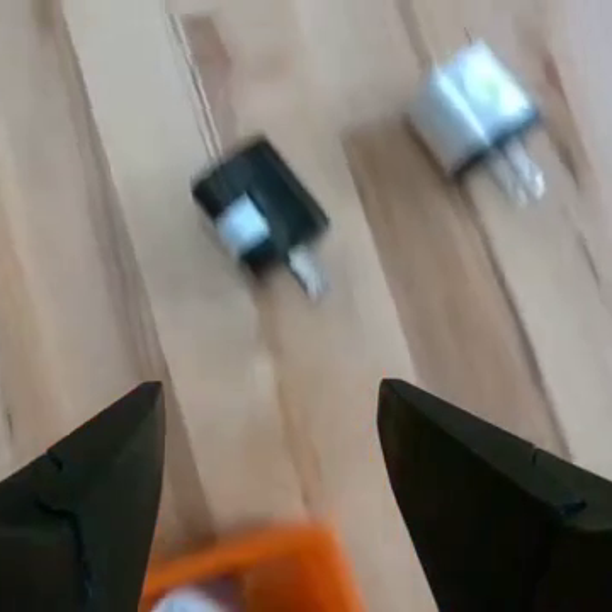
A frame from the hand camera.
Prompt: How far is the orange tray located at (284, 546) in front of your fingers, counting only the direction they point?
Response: Roughly 2.3 cm

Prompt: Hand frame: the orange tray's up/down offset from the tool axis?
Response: Down: 5.9 cm

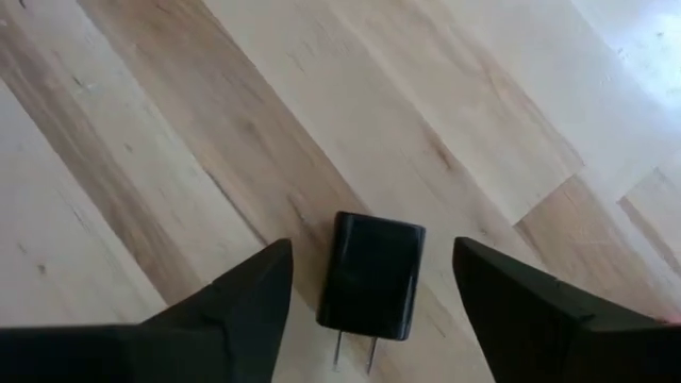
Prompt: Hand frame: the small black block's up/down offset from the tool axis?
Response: Down: 1.1 cm

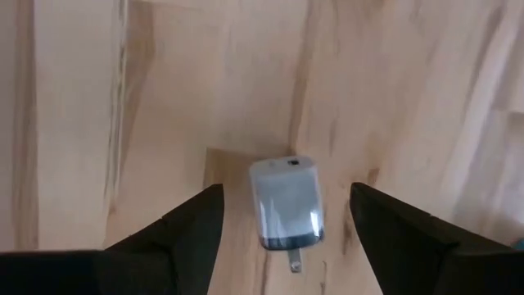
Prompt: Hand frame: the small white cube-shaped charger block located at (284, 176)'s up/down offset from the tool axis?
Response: Up: 0.7 cm

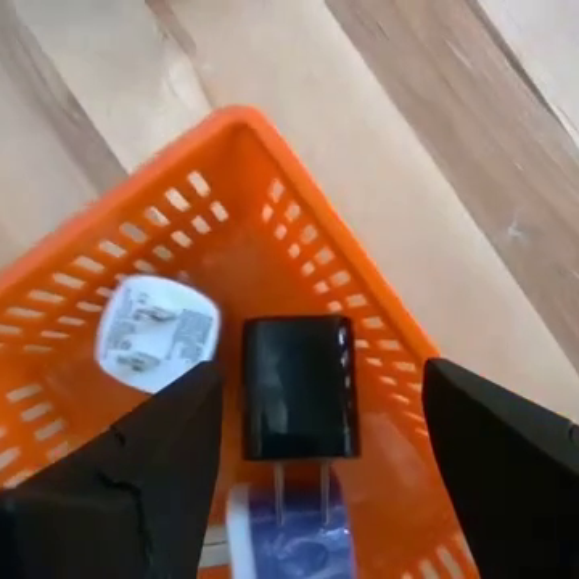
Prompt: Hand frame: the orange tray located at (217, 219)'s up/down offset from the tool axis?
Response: Up: 2.0 cm

